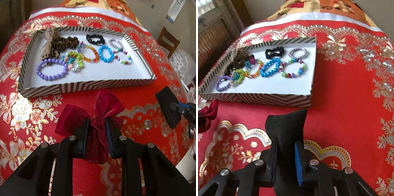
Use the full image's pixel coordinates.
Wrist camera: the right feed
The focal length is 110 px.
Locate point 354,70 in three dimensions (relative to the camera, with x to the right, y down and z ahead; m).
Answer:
(0.143, -0.071, 0.245)

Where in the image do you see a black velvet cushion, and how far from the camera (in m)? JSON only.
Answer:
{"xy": [286, 128], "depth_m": 0.115}

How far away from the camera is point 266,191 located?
12.1 centimetres

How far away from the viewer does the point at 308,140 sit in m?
0.17

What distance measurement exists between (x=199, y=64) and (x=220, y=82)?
0.35 meters

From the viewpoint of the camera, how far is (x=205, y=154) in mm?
168

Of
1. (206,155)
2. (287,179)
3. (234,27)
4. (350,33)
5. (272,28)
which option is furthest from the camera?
(234,27)

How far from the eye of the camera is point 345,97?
20.3cm

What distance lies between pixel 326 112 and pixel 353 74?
12.4 cm

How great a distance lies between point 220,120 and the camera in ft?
0.72

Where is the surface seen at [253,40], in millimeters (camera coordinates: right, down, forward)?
(-181, -268, 436)

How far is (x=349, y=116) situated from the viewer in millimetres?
179

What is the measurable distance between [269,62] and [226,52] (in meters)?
0.36

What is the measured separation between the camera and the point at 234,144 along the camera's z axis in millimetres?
177

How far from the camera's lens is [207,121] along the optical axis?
16.3 centimetres

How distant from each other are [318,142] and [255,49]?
36.2 centimetres

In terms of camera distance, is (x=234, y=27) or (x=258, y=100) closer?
(x=258, y=100)

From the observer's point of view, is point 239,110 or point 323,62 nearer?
point 239,110
